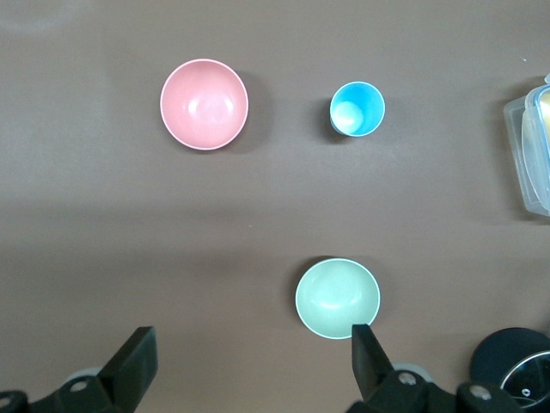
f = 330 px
- Which way is the green bowl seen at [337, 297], left or right of the gripper jaws?
- The green bowl? right.
- how much further does the gripper need to advance to be level with the green bowl
(Unit: inches)
- Close to 15.6 in.
